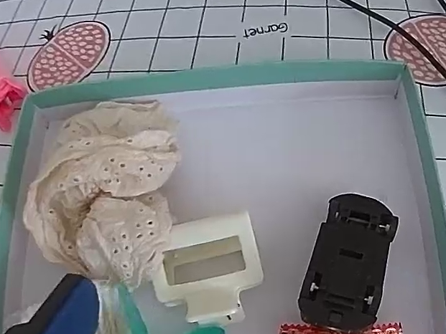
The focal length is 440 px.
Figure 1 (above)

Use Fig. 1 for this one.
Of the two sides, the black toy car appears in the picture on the right.
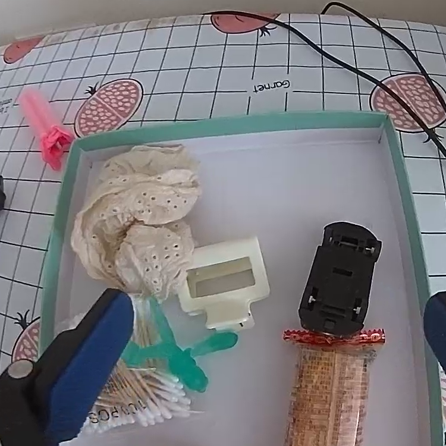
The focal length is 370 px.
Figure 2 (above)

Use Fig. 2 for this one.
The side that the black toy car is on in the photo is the right.
